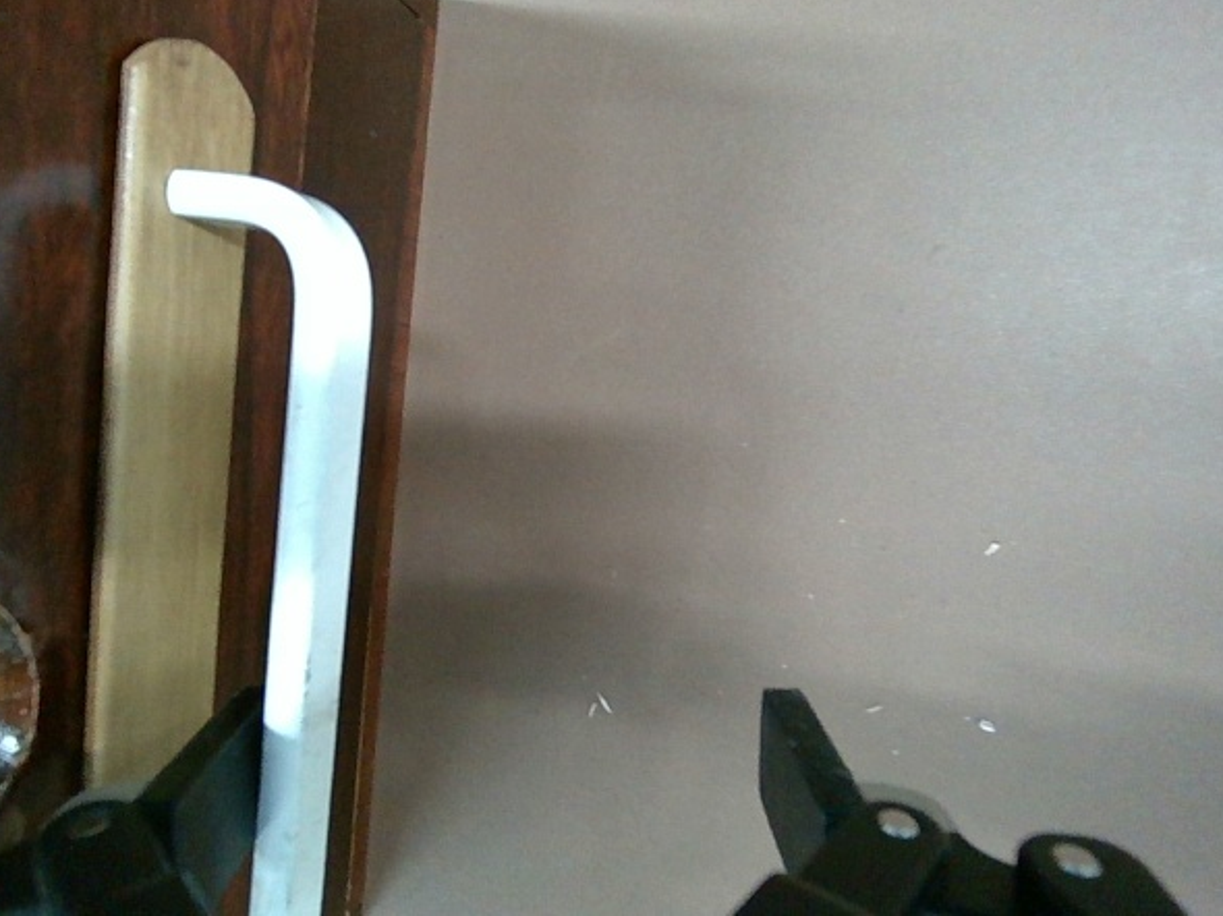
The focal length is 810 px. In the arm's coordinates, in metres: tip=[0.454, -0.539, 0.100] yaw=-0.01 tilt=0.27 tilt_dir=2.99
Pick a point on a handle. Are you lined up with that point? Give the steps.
Handle: pixel (320, 544)
Going straight down, the gripper lands at: (634, 593)
Error right in the image ≈ -0.019 m
Error up in the image ≈ 0.046 m
Image right, in the arm's axes = (cos(yaw), sin(yaw)) = (cos(-0.01), sin(-0.01)) = (1.000, -0.010)
Image up, in the arm's axes = (-sin(yaw), cos(yaw)) = (0.010, 1.000)
Move = error right × image right + error up × image up = -0.019 × (1.000, -0.010) + 0.046 × (0.010, 1.000) = (-0.019, 0.046) m
New position = tip + move = (0.454, -0.539) + (-0.019, 0.046) = (0.435, -0.493) m
Distance to move = √((-0.019)² + 0.046²) = 0.050 m
Lined up (within 0.02 m)? 0.050 ≥ 0.02, so no
